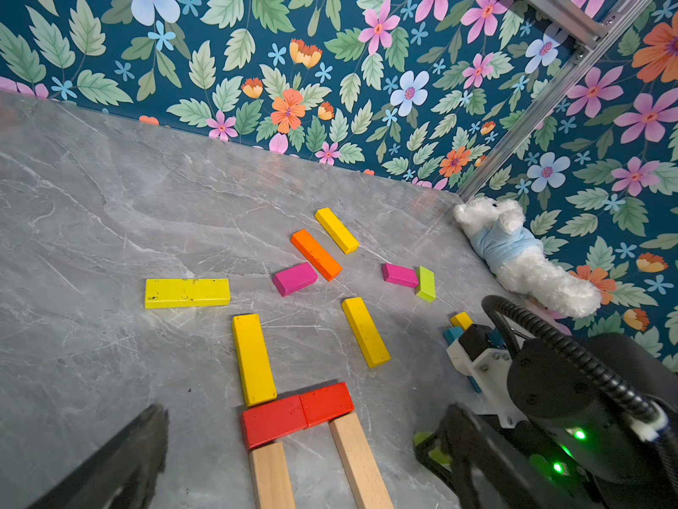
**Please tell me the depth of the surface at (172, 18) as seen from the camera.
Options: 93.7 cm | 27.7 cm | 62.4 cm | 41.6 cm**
41.6 cm

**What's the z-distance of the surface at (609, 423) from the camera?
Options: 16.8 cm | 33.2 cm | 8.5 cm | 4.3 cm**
16.8 cm

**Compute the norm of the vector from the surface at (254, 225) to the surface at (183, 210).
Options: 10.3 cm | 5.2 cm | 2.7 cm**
10.3 cm

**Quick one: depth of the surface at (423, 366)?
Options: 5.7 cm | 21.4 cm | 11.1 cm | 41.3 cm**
41.3 cm

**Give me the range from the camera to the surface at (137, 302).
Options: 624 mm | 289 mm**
289 mm

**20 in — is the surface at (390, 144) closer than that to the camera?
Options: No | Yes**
No

